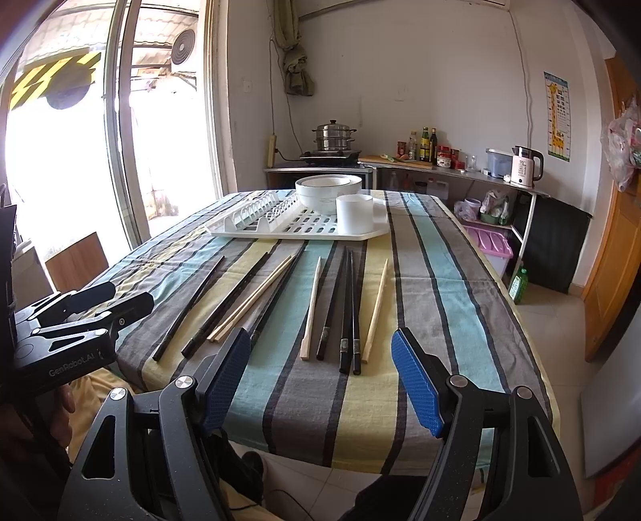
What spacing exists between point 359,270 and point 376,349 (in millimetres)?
149

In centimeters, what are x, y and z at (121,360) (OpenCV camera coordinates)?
(-22.8, 10.6, 20.3)

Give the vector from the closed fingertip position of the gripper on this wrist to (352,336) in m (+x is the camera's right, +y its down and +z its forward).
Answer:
(0.033, 0.031, 0.111)

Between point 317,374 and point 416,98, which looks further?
point 416,98

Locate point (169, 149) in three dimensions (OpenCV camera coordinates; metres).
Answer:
(-1.888, -1.517, 2.439)

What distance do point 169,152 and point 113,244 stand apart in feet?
7.486

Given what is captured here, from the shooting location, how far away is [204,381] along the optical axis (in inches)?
2.92

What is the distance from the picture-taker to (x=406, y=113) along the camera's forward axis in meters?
1.437

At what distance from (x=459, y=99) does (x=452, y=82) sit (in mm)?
140

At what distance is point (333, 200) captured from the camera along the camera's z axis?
509 mm

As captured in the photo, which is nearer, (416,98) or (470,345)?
(470,345)

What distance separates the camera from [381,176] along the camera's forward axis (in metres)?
1.475

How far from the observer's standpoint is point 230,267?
376 mm

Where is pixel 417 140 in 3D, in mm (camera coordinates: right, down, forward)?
(706, -918, 1489)

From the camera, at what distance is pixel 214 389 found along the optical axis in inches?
2.81

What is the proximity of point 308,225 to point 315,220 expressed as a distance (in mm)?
41

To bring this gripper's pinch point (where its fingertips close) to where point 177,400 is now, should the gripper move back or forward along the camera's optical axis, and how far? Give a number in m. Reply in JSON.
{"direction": "back", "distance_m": 0.068}

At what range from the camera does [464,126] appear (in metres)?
1.289

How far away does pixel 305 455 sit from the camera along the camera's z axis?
160 millimetres

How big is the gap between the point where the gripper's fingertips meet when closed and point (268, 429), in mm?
106

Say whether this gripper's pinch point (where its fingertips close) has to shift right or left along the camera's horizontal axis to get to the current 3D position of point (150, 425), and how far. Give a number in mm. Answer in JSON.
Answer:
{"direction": "left", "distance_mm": 60}

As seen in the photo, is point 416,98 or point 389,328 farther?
point 416,98

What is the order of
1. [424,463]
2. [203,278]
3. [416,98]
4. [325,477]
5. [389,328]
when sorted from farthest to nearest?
[416,98], [325,477], [203,278], [389,328], [424,463]

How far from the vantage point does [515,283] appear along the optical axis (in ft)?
3.928

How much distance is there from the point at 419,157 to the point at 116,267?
1.794 meters

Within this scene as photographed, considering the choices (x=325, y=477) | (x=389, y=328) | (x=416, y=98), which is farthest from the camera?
(x=416, y=98)

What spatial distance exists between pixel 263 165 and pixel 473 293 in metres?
1.580
